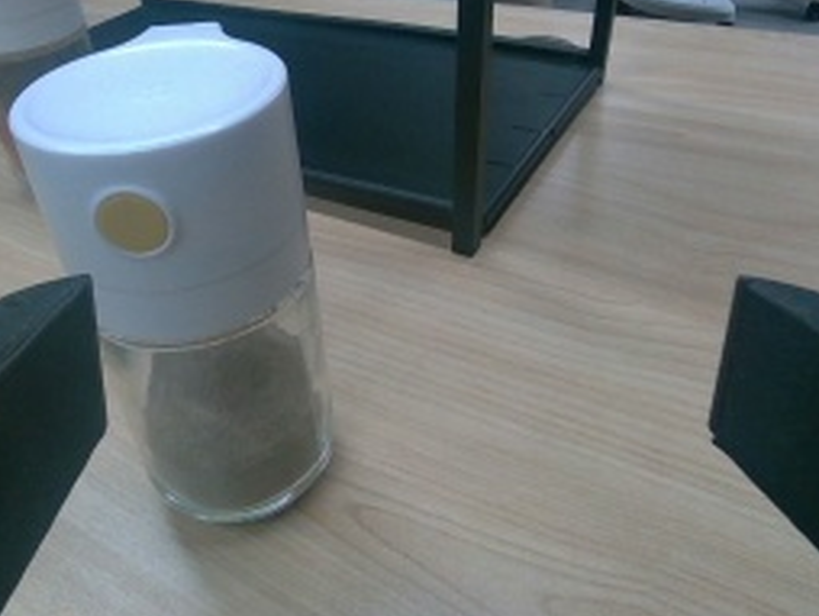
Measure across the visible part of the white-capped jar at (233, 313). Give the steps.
Actual size ~ 12.4 cm
Edges: (125, 47), (306, 489)
Size in the image = sqrt((306 - 125)**2 + (489 - 47)**2) = 478 px
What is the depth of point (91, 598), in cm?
19.2
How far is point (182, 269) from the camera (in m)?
0.138
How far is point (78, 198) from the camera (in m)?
0.128
